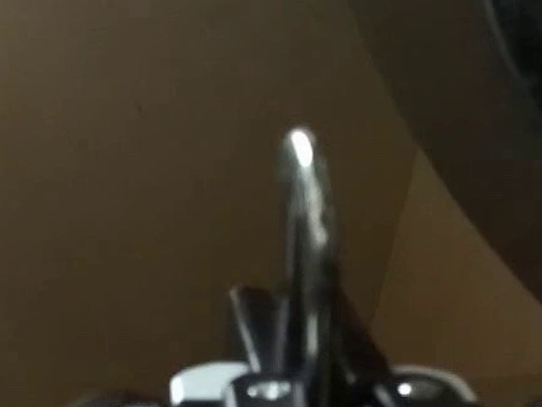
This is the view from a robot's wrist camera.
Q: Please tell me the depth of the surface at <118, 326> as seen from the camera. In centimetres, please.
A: 38.0 centimeters.
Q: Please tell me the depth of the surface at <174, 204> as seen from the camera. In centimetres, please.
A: 35.8 centimeters.
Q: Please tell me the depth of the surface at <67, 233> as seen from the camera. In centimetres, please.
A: 34.6 centimeters.
